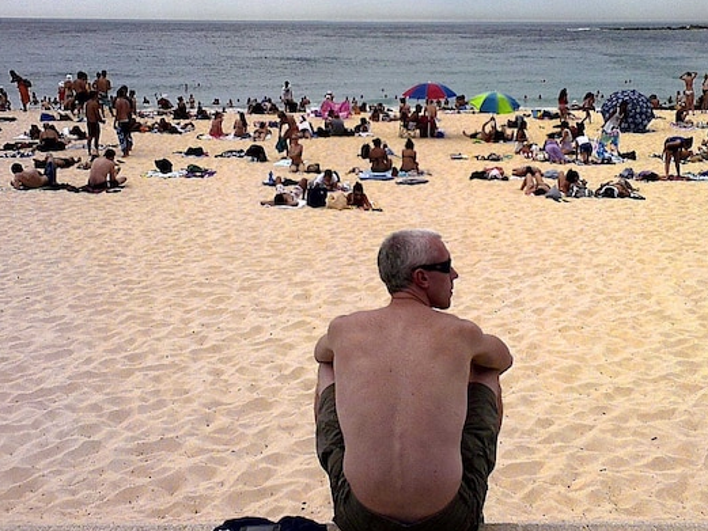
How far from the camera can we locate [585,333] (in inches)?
266

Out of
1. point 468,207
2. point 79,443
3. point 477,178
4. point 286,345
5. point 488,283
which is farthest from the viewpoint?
point 477,178

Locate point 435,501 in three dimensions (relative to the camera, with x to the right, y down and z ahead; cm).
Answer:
(28, 79, 273)

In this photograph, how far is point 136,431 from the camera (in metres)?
5.23

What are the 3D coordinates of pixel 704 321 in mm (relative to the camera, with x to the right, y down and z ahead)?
(3096, 494, 6983)

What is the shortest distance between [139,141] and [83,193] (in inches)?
265

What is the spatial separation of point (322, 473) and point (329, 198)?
8.01m

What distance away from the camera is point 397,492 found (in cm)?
271

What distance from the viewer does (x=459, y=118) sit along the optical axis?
25.7 meters

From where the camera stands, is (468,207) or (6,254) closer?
(6,254)

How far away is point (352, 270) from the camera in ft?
29.2

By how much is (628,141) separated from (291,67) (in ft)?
139

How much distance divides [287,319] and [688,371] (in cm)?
340

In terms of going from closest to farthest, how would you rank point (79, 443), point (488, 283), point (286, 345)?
point (79, 443) < point (286, 345) < point (488, 283)

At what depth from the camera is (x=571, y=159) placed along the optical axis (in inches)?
677

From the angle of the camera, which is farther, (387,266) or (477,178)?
(477,178)

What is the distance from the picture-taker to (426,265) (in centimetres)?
295

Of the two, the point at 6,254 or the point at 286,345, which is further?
the point at 6,254

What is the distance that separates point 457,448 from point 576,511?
1.76 meters

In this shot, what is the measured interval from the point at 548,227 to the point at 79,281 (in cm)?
600

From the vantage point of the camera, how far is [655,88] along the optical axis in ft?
140

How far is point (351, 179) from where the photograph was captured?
15.4 metres

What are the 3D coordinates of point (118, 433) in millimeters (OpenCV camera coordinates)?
(-1461, 1050, 5210)
